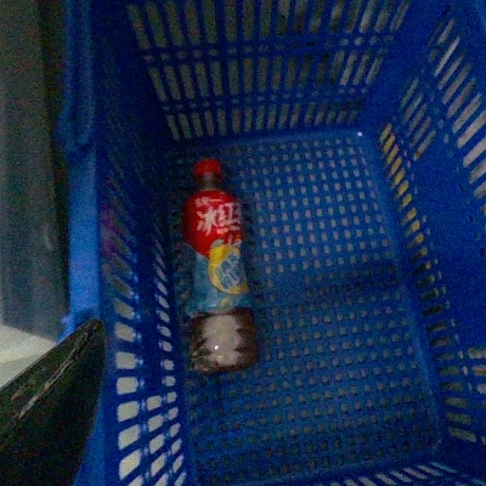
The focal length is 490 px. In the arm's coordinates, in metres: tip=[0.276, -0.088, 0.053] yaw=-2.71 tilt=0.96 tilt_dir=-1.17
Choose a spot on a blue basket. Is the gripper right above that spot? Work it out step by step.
Blue basket: at (455, 238)
Spot straight below the gripper: (247, 428)
Error right in the image ≈ 0.185 m
Error up in the image ≈ 0.161 m
Image right, in the arm's axes = (cos(yaw), sin(yaw)) = (cos(-2.71), sin(-2.71)) = (-0.908, -0.418)
Image up, in the arm's axes = (-sin(yaw), cos(yaw)) = (0.418, -0.908)
Move = error right × image right + error up × image up = 0.185 × (-0.908, -0.418) + 0.161 × (0.418, -0.908) = (-0.101, -0.224) m
Goal = tip + move = (0.276, -0.088) + (-0.101, -0.224) = (0.175, -0.312) m
Distance to move = √((-0.101)² + (-0.224)²) = 0.246 m
Lined up (within 0.02 m)? 0.246 ≥ 0.02, so no
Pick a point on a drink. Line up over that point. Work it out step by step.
Drink: at (214, 269)
Spot straight below the gripper: (247, 428)
Error right in the image ≈ -0.038 m
Error up in the image ≈ 0.144 m
Image right, in the arm's axes = (cos(yaw), sin(yaw)) = (cos(-2.71), sin(-2.71)) = (-0.908, -0.418)
Image up, in the arm's axes = (-sin(yaw), cos(yaw)) = (0.418, -0.908)
Move = error right × image right + error up × image up = -0.038 × (-0.908, -0.418) + 0.144 × (0.418, -0.908) = (0.095, -0.115) m
Goal = tip + move = (0.276, -0.088) + (0.095, -0.115) = (0.371, -0.203) m
Distance to move = √(0.095² + (-0.115)²) = 0.149 m
Already lined up (within 0.02 m)? 0.149 ≥ 0.02, so no
